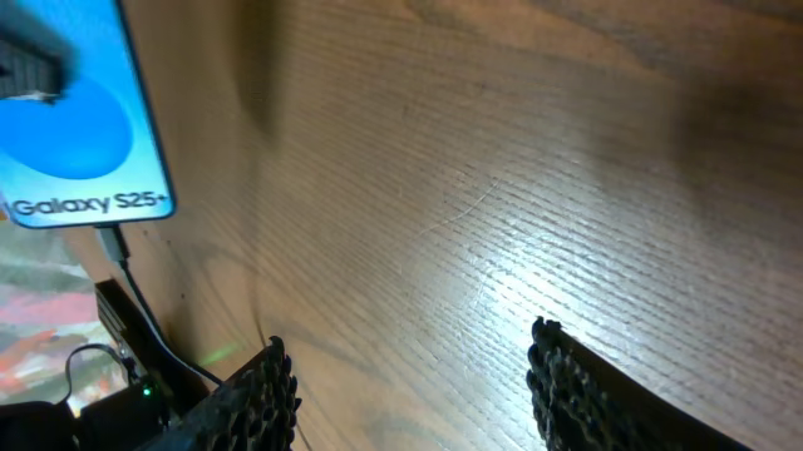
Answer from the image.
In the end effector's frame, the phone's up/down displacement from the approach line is 1.2 centimeters up.
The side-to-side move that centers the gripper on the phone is 14.9 centimeters to the left.
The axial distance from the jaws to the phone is 11.0 centimeters.
